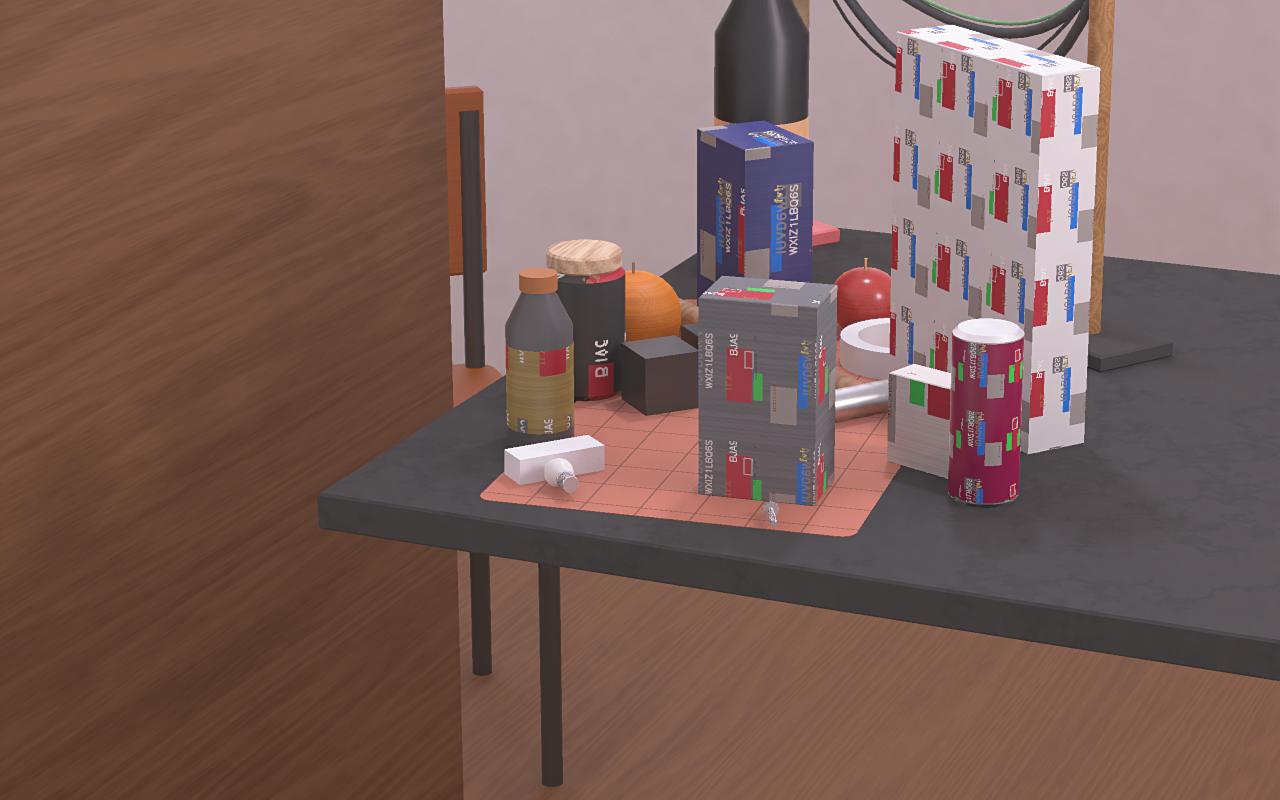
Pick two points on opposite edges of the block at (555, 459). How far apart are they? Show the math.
Real size ≈ 7.8 cm
Edge pixels: (505, 468), (603, 451)
Apparent size = √((603 - 505)² + (468 - 451)²) = 99 px
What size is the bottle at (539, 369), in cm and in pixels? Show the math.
Real size ≈ 13.8 cm
Edge pixels: (537, 268), (541, 442)
Apparent size = √((541 - 537)² + (442 - 268)²) = 174 px
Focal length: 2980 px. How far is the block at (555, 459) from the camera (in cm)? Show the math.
Depth = focal length · real size / apparent size = 2980 · 7.8 / 99 = 234.8 cm
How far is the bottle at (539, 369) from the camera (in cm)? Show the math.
Depth = focal length · real size / apparent size = 2980 · 13.8 / 174 = 236.3 cm
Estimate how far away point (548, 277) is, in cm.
231.8
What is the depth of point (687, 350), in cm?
243.8
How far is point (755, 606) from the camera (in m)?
4.497
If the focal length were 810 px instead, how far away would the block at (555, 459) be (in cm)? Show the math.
Depth = focal length · real size / apparent size = 810 · 7.8 / 99 = 63.8 cm
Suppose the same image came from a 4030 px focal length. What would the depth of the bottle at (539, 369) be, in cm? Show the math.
Depth = focal length · real size / apparent size = 4030 · 13.8 / 174 = 319.6 cm
